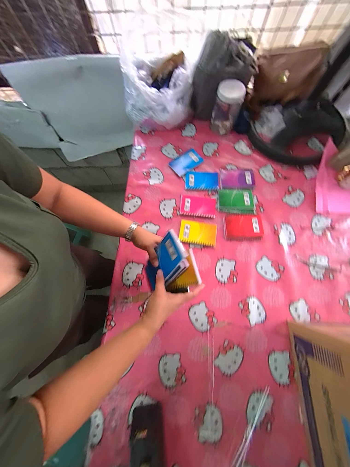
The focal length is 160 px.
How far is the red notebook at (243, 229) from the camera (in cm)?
57.4
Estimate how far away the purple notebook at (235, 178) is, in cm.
63.4
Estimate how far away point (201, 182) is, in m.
0.633
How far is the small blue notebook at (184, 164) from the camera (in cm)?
67.1
